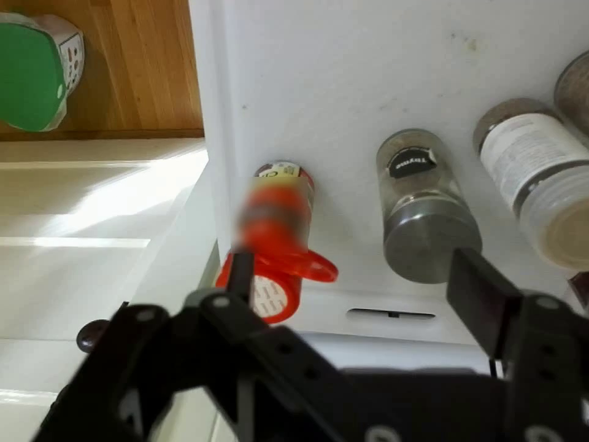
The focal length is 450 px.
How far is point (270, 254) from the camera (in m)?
0.223
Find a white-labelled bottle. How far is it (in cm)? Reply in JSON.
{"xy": [553, 160], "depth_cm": 20.1}
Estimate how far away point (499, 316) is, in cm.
12.8
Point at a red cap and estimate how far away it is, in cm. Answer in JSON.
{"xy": [284, 294], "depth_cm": 22.7}
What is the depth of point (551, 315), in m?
0.114
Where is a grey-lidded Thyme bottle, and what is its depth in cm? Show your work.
Position in the image: (418, 185)
Edges: (382, 222), (461, 190)
Span in pixels = sqrt((461 - 382)^2 + (222 - 190)^2) = 85 px
Actual span: about 4.1 cm
Depth = focal length * actual span / span in pixels = 450 * 4.1 / 85 = 21.7 cm
